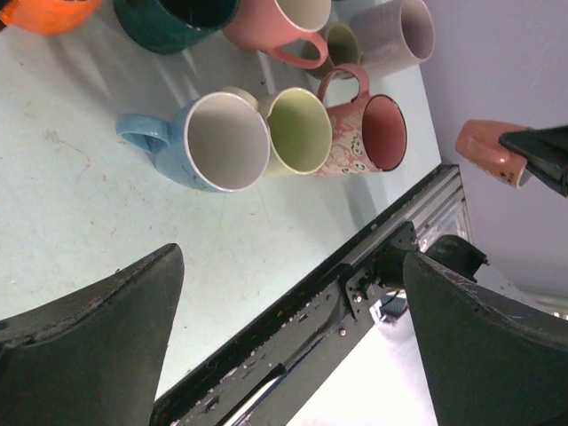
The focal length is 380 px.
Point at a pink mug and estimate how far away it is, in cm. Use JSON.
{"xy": [378, 128], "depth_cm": 47.1}
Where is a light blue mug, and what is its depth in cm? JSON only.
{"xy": [209, 146], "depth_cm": 37.6}
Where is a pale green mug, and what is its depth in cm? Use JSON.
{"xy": [292, 110], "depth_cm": 42.4}
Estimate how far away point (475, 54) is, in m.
0.664
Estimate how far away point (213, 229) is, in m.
0.422
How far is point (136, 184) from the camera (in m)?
0.365
